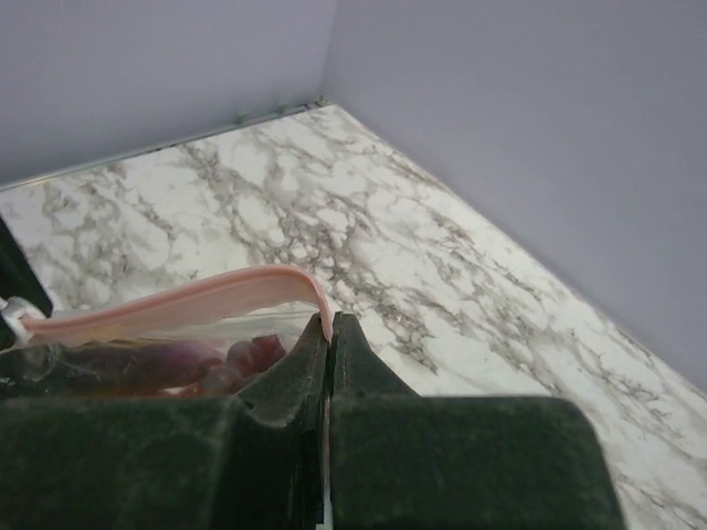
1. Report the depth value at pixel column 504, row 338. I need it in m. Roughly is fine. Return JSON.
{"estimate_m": 0.63}
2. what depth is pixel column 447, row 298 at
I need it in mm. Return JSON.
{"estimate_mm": 648}
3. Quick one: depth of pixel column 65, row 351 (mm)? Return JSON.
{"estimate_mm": 146}
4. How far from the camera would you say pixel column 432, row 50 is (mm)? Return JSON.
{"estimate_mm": 740}
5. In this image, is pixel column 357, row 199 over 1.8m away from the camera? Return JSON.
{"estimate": false}
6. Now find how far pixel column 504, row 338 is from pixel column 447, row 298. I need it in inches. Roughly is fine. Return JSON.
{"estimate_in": 4}
